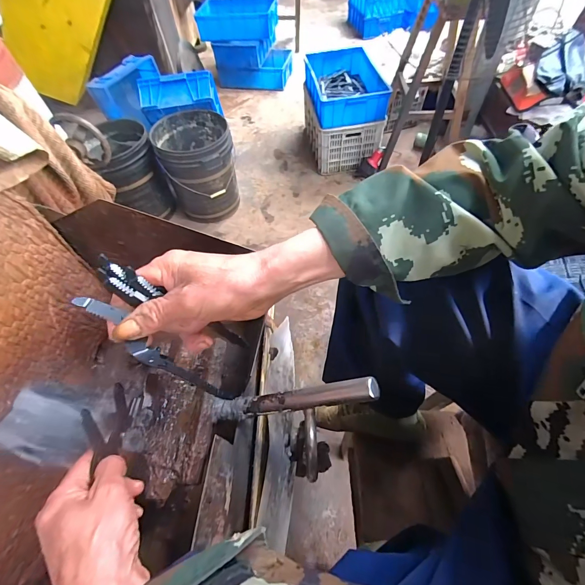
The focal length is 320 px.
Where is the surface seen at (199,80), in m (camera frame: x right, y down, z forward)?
(-0.464, -1.058, 1.615)

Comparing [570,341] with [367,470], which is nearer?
[570,341]

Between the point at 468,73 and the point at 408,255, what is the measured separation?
1.313 metres

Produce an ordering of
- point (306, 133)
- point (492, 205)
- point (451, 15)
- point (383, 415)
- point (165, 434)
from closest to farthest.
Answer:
point (492, 205), point (165, 434), point (383, 415), point (451, 15), point (306, 133)

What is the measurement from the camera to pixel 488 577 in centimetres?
24.0

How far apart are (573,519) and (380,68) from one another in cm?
237.7

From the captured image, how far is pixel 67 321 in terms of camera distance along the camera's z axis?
0.474 metres

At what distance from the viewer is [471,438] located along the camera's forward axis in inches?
17.52

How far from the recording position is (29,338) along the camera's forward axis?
0.394 m

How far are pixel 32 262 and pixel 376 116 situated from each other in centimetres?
175.9

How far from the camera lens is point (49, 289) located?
43.4 cm

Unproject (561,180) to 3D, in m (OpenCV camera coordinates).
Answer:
(0.192, -0.080, 0.230)

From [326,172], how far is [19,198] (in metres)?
1.777

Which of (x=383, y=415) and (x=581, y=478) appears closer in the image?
(x=581, y=478)

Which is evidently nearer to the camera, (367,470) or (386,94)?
(367,470)

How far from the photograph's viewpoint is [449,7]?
1.195 m

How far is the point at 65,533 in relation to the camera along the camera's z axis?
0.226 m

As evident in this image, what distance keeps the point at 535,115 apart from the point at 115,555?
1.877 metres

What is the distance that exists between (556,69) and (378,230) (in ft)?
5.343

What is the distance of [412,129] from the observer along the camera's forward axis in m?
2.144

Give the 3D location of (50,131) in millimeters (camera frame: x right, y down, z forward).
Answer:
(-361, -241, 484)

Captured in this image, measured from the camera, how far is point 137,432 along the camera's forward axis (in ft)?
1.038

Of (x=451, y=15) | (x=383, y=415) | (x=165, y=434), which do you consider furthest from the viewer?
(x=451, y=15)
